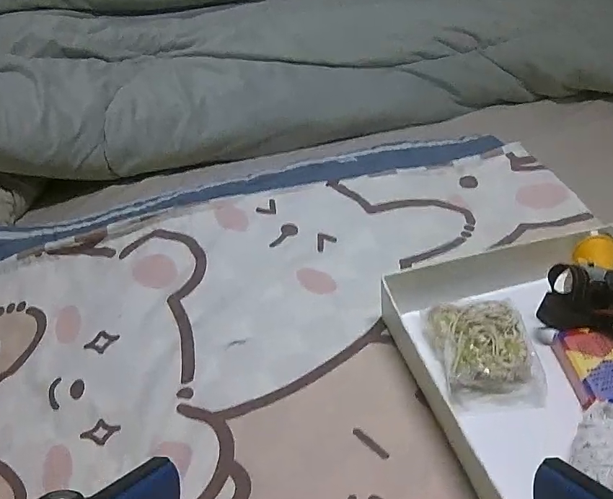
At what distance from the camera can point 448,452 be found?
1.214 ft

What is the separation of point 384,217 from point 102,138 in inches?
16.39

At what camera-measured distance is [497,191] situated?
65.5 centimetres

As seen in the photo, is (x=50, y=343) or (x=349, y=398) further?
(x=50, y=343)

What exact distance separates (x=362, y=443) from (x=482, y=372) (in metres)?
0.111

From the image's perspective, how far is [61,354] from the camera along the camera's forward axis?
484mm

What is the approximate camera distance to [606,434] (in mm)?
316

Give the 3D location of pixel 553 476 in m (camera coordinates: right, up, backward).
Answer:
(0.060, -0.054, -0.112)

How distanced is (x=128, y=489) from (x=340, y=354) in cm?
35.8

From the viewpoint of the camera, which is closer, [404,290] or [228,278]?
[404,290]

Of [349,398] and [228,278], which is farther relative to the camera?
[228,278]

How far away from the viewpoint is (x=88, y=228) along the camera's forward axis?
655 millimetres

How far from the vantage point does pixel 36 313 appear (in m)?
0.525

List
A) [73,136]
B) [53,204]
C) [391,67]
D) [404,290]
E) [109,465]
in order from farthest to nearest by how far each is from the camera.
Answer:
1. [391,67]
2. [53,204]
3. [73,136]
4. [404,290]
5. [109,465]

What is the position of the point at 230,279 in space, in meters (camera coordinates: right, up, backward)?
(-0.077, -0.029, -0.542)

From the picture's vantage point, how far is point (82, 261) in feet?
1.867

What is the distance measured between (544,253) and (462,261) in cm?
9.6

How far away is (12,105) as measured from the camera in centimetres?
66.4

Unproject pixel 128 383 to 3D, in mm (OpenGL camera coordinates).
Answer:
(-159, -114, -450)

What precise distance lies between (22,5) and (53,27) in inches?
4.50

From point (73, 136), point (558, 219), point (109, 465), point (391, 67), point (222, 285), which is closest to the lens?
point (109, 465)

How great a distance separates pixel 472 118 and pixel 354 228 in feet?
1.332

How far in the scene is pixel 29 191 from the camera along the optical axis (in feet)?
2.435
